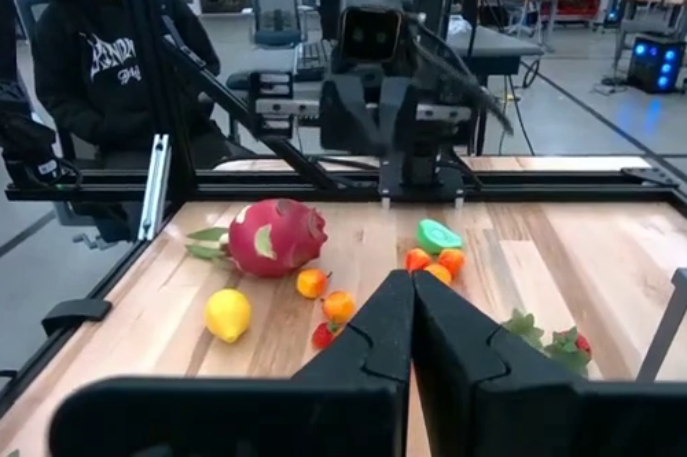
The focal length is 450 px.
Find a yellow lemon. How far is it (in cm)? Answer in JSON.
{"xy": [226, 312], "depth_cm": 41.3}
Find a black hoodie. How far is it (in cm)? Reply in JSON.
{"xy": [91, 92], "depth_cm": 111.8}
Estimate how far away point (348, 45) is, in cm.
34.4
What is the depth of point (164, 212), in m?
0.651
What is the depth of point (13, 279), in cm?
194.6
